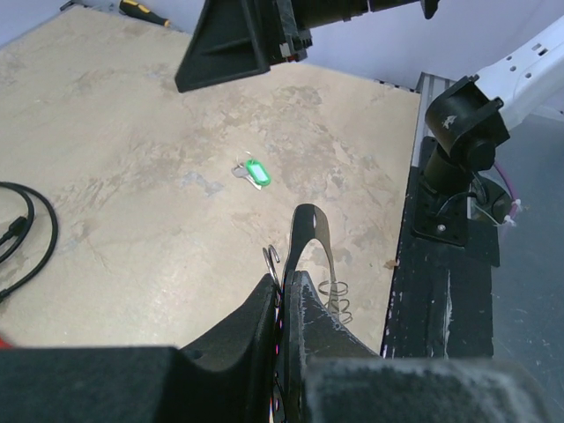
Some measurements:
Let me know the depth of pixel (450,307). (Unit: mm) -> 404 mm
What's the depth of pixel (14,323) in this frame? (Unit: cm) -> 37.5 cm
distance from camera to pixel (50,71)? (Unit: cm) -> 63.8 cm
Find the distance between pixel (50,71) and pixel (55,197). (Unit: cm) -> 28.5 cm
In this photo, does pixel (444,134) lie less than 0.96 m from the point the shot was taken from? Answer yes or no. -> yes
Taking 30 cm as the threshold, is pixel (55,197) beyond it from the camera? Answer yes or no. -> yes
